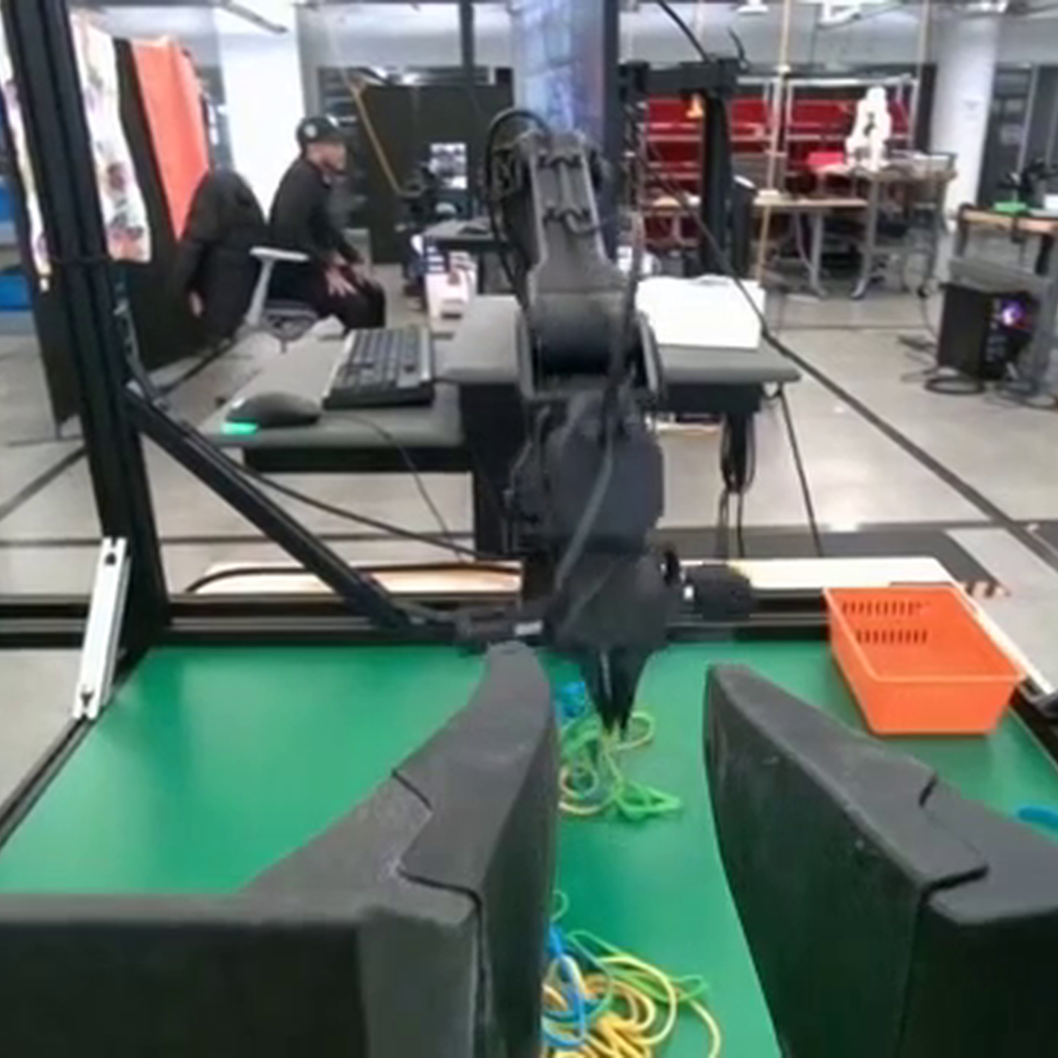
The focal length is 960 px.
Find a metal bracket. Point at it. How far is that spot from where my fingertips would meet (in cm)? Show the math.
Where the fingertips would meet: pixel (640, 697), depth ≈ 10.9 cm
Metal bracket: pixel (116, 562), depth ≈ 78.6 cm
Ahead = object depth − fingertip depth = 78.6 − 10.9 = 67.7 cm
Right of the fingertips ≈ -36.6 cm
Down from the fingertips ≈ 0.5 cm
Distance = √(ahead² + right² + down²) = √(67.7² + (-36.6)² + 0.5²) = 77.0 cm
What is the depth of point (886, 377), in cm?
489.1
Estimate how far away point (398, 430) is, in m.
1.206
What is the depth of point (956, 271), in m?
4.738
